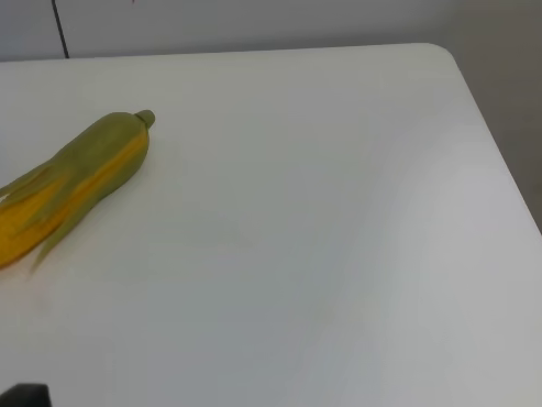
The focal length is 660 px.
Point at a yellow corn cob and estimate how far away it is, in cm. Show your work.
Pixel: (44, 204)
Opposite edges: (38, 167), (76, 224)
Size in the image = √((76 − 38)² + (224 − 167)²) = 69 px
Physical size ≈ 4.9 cm
Distance from the camera = focal length × physical size / size in the image = 660 × 4.9 / 69 = 46.9 cm
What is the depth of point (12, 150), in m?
0.573
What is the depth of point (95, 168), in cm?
50.4
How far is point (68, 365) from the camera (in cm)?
43.7
